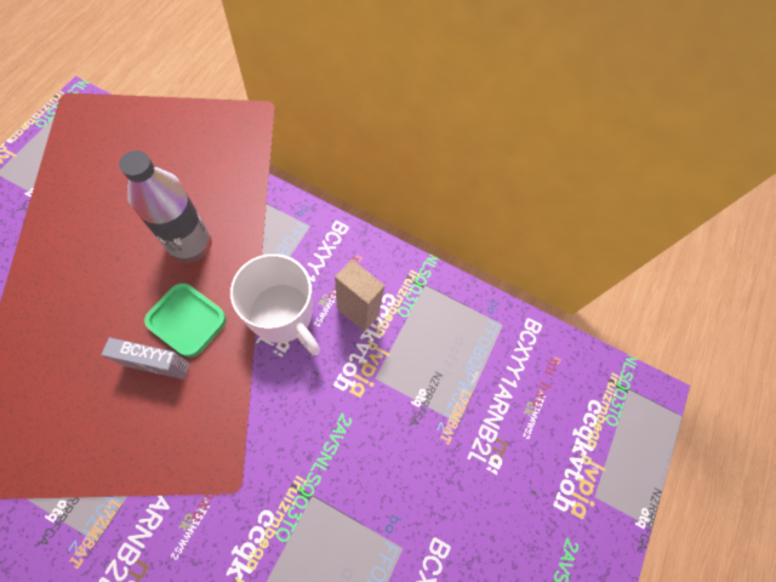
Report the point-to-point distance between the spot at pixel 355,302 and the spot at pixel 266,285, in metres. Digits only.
0.14

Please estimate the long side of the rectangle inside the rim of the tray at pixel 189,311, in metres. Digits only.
0.07

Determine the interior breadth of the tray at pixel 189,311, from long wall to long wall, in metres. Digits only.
0.06

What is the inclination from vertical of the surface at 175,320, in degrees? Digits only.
90

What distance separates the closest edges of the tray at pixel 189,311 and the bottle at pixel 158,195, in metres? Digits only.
0.04

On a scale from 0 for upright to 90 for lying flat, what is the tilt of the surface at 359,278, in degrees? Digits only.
90

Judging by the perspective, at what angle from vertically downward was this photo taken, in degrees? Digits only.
21

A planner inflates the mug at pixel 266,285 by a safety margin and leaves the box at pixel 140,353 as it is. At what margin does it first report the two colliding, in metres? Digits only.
0.08

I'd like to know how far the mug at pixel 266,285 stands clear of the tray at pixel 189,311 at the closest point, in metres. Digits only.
0.03

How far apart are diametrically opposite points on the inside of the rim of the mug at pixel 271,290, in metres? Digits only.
0.09

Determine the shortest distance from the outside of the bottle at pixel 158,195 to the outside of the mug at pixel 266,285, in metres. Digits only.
0.09

